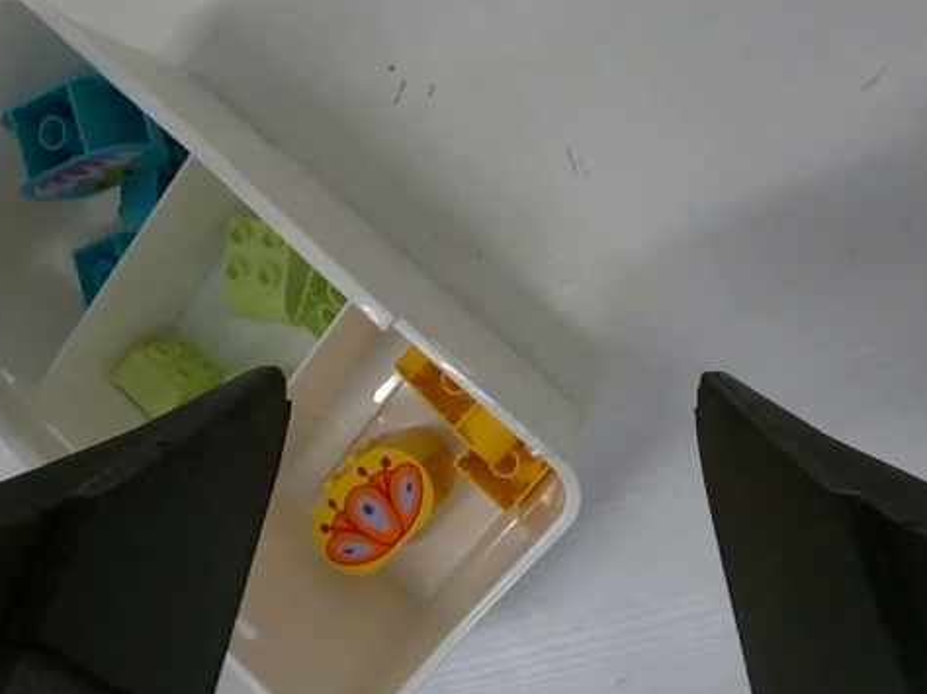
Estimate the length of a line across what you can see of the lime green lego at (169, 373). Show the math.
Real size ≈ 3.6 cm
Endpoints: (139, 404), (196, 348)
Size in the image = sqrt((196 - 139)^2 + (404 - 348)^2) = 80 px
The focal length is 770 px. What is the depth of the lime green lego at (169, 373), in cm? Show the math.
Depth = focal length * real size / size in the image = 770 * 3.6 / 80 = 34.6 cm
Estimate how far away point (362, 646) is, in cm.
31.5
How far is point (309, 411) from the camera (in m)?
0.352
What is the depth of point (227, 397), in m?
0.126
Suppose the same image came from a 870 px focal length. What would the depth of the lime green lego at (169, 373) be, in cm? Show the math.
Depth = focal length * real size / size in the image = 870 * 3.6 / 80 = 39.1 cm
